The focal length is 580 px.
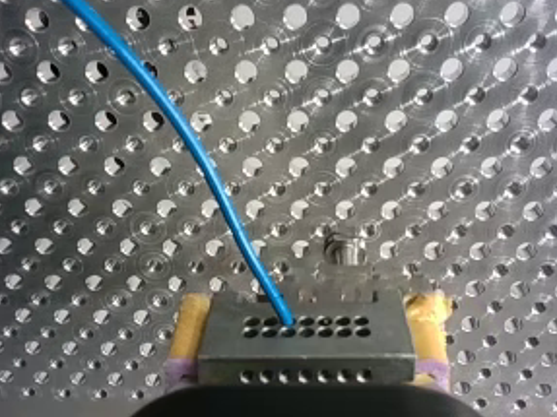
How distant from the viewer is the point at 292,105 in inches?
10.28

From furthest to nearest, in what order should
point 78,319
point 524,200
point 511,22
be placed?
1. point 78,319
2. point 524,200
3. point 511,22

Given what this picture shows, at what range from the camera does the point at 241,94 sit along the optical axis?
26.1 cm

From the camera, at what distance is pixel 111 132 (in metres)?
0.274

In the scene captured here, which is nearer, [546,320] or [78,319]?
[546,320]

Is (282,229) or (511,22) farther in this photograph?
(282,229)

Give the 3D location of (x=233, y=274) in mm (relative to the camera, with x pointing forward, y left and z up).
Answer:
(301, 23, -34)

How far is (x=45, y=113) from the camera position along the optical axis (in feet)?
0.895

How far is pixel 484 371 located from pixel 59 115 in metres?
0.255

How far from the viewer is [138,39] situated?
10.07 inches

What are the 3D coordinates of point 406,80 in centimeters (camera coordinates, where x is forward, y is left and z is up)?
(25.2, -5.5, 5.5)

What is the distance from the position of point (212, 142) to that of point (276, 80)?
42 millimetres

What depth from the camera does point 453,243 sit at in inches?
11.11

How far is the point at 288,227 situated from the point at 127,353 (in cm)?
12.2

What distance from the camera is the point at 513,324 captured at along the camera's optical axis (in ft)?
0.986

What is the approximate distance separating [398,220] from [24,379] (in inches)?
9.17

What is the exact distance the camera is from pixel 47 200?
0.291 m
